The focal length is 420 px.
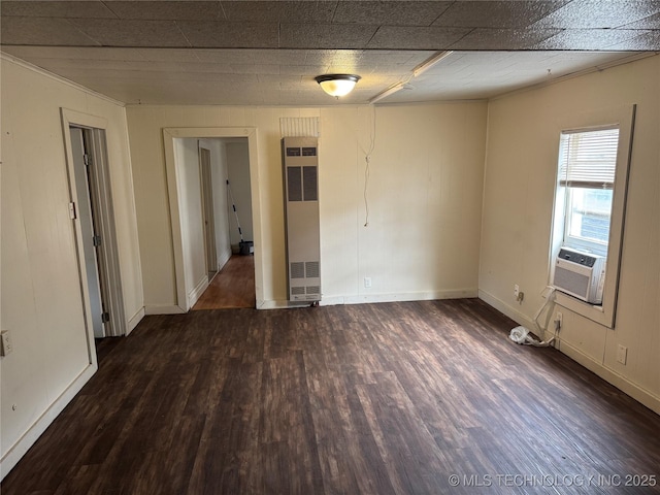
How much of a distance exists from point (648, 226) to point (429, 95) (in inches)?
93.1

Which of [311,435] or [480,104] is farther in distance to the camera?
[480,104]

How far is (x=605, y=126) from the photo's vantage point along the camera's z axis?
10.1 feet

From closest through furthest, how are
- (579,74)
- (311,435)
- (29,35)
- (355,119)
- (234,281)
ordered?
(29,35), (311,435), (579,74), (355,119), (234,281)

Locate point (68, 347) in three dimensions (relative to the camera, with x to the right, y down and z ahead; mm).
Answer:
(-1890, 719, 3053)

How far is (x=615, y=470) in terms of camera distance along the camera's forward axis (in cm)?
225

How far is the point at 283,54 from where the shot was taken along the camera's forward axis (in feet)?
8.34

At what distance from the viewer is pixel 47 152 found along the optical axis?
287cm

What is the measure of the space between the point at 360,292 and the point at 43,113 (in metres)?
3.54

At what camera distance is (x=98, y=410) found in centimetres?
290

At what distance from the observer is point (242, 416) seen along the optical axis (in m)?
2.82

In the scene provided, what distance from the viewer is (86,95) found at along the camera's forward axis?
11.5ft

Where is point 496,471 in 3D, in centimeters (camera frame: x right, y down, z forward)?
(89, 120, 226)

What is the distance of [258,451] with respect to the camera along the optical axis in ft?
8.09

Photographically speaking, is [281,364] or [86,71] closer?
[86,71]

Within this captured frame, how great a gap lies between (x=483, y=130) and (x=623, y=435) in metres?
3.41

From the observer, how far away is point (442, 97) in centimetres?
452

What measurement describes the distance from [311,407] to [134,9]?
2.47 meters

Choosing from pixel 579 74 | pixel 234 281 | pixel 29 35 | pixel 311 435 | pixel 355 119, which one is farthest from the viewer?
pixel 234 281

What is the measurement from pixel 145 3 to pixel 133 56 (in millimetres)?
1157

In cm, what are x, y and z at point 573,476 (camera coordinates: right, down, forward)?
(128, 120, 221)

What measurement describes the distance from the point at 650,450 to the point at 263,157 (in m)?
4.04

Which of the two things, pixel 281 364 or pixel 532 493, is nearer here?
pixel 532 493
